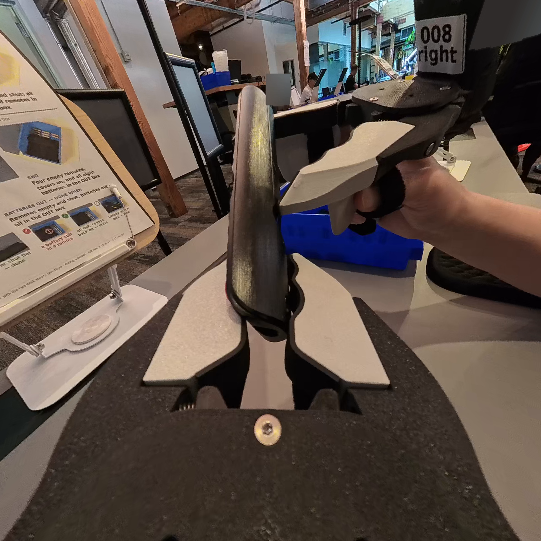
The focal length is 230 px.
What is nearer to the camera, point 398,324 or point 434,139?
point 434,139

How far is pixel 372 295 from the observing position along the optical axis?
351 mm

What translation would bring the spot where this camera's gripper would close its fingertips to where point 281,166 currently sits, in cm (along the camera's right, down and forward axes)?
(1.1, -8.7, 6.3)

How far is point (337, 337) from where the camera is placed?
0.250ft

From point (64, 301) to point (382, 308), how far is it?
2476 millimetres

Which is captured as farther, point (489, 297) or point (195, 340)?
point (489, 297)

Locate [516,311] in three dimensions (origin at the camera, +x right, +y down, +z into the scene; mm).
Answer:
(309, 51, 285)

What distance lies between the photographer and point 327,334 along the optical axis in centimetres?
7.8

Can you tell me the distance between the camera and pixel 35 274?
269 mm

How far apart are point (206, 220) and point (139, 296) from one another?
2.45 metres

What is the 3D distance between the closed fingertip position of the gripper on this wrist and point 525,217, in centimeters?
26.0

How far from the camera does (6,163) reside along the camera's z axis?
0.27 m

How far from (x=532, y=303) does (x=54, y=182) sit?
627 millimetres

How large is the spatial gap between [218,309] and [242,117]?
0.12m

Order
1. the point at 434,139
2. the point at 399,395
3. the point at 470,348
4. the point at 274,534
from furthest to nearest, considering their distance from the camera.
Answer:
the point at 470,348 > the point at 434,139 > the point at 399,395 > the point at 274,534

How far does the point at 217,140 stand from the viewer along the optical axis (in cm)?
99.3

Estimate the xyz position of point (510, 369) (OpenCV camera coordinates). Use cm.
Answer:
(24.9, 10.3, 23.5)

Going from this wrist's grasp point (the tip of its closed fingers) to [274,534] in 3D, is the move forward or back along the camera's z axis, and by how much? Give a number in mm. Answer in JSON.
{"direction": "back", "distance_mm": 108}

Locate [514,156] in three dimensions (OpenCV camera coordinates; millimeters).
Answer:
(1644, -770, 1530)

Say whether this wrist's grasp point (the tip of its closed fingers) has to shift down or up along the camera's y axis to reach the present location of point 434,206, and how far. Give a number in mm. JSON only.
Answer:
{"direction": "up", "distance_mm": 46}

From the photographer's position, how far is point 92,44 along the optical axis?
206.8 centimetres

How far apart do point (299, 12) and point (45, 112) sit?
6.75 meters

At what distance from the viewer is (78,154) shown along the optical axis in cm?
31.7

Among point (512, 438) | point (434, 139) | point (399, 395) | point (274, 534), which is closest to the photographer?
point (274, 534)

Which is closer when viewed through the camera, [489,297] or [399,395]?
[399,395]

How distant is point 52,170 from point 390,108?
0.39 m

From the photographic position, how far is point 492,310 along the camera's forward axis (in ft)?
0.96
